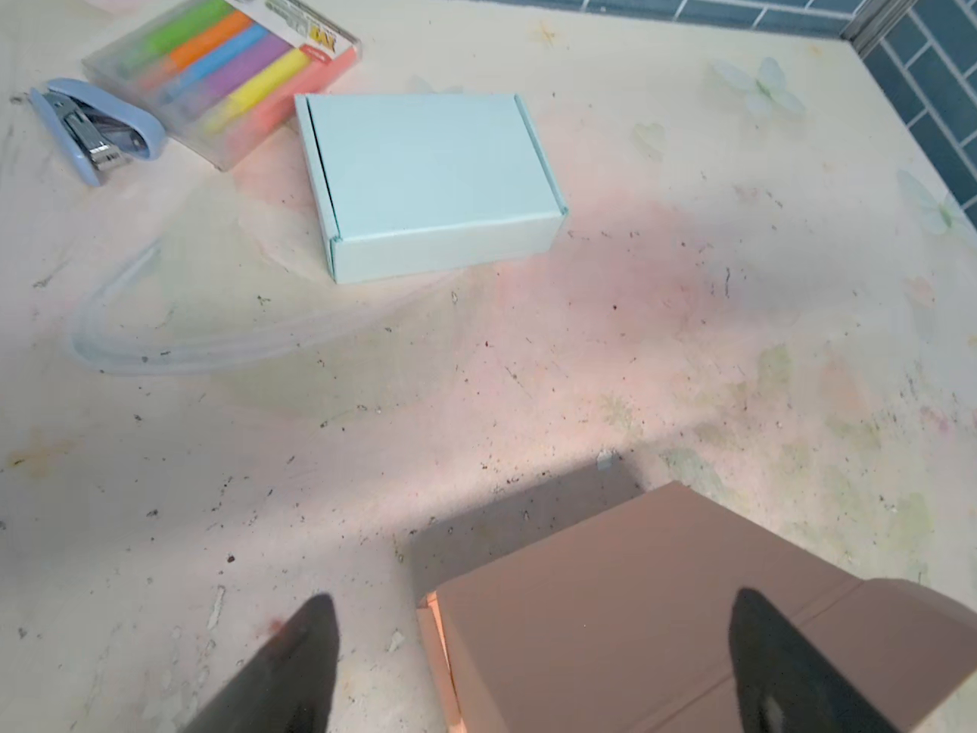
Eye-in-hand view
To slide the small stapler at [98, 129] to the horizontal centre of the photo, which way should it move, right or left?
right
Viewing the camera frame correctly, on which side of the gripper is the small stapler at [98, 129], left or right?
left
